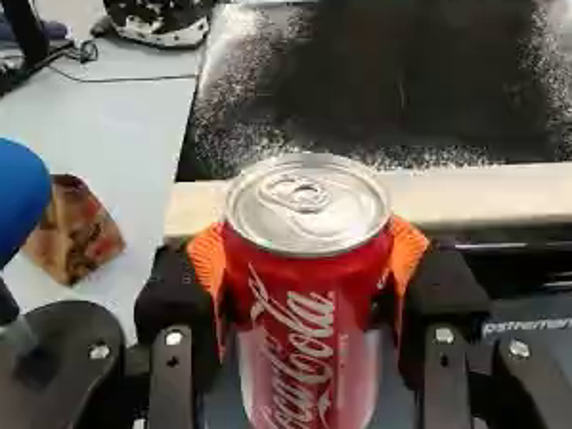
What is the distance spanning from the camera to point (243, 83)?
1.380ft

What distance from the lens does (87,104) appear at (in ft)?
6.016

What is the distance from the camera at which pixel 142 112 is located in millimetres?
1781

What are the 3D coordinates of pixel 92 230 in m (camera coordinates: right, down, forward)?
(-0.476, 0.037, 1.170)

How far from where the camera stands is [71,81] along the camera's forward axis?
1.955 meters

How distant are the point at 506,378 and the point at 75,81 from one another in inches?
85.08

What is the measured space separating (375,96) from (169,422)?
0.347 meters

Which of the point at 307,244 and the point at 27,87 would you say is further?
the point at 27,87

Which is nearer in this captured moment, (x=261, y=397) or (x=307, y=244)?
(x=307, y=244)

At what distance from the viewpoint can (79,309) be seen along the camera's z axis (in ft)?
3.507

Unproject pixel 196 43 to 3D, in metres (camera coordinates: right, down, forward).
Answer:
(-0.435, -0.831, 2.148)

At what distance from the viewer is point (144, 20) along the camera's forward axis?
2095 mm

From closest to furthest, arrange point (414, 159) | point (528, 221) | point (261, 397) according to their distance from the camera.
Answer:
point (261, 397), point (528, 221), point (414, 159)

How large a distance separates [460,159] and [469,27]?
25.6 centimetres

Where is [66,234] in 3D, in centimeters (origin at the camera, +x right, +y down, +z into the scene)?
(-52.3, 4.4, 113.0)

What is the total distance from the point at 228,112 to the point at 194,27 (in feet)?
6.210

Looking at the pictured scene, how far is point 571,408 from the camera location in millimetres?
110

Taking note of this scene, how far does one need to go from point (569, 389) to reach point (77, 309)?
1104 millimetres

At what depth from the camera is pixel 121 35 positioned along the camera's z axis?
215.6 centimetres

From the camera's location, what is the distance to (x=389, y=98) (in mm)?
401

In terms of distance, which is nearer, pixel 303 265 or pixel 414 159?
pixel 303 265

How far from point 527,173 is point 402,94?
0.133m

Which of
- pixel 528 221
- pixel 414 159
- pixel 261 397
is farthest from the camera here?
pixel 414 159
